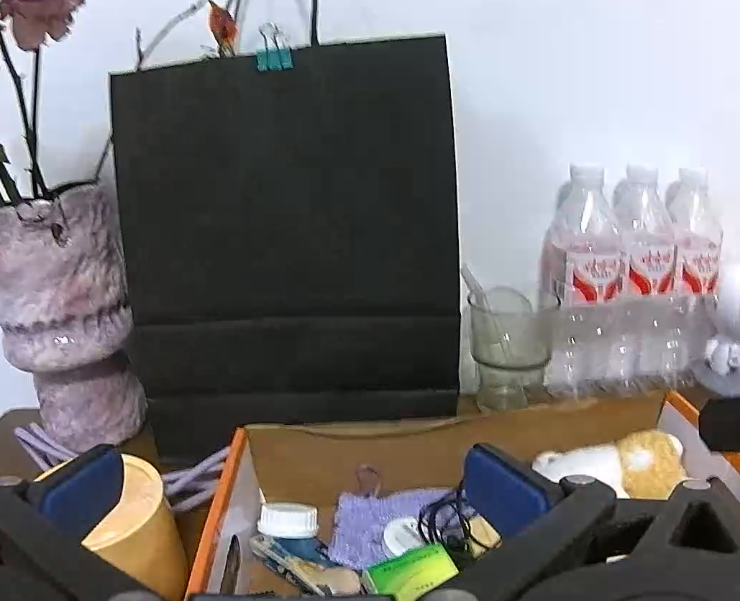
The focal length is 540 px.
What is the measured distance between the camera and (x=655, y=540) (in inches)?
2.76

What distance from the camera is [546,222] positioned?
49.6 cm

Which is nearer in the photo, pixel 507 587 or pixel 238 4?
pixel 507 587

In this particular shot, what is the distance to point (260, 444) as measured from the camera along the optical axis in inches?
13.97

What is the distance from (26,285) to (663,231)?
1.854 ft

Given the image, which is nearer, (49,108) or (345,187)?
(345,187)

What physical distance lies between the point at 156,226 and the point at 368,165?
0.16m

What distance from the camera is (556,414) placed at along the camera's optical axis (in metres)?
0.37

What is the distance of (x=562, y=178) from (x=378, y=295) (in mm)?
230

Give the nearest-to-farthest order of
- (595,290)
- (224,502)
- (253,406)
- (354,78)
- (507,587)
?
(507,587)
(224,502)
(354,78)
(253,406)
(595,290)

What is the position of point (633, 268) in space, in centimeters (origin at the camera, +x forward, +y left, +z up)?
(45.6, -24.6, 3.1)

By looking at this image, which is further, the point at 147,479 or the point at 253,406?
the point at 253,406

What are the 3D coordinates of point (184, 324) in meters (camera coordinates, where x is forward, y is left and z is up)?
(0.396, 0.142, -0.018)

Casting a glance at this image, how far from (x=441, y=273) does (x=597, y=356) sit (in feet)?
0.72

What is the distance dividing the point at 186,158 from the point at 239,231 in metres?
0.07

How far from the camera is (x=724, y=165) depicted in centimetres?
47.8

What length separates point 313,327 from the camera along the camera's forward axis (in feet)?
1.31

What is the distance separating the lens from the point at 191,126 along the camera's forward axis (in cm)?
35.7

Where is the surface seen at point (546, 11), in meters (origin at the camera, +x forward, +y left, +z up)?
(0.432, -0.173, 0.267)

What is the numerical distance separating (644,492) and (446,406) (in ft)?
0.57

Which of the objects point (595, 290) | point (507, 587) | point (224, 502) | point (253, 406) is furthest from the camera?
point (595, 290)

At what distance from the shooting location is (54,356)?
15.20 inches

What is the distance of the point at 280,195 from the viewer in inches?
14.64
